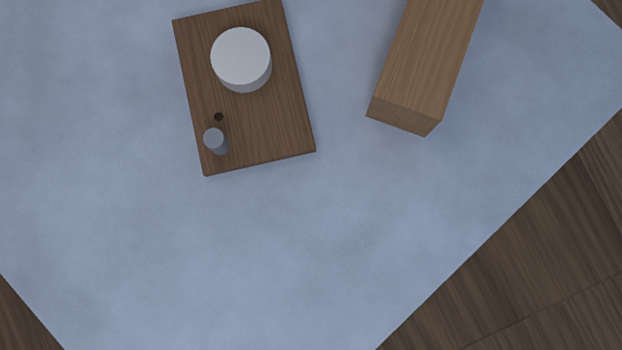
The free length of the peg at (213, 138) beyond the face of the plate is 0.022 metres.
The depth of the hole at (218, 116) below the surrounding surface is 0.005 metres.
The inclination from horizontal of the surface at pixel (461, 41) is 0°.
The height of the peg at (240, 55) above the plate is 0.017 metres.
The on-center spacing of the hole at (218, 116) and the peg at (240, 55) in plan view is 0.035 metres.
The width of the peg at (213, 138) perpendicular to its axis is 0.012 metres.
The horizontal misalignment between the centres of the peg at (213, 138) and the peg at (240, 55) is 0.051 metres.
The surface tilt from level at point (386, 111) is 90°.
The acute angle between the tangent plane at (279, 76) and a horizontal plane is 0°.
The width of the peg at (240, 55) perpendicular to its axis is 0.035 metres.
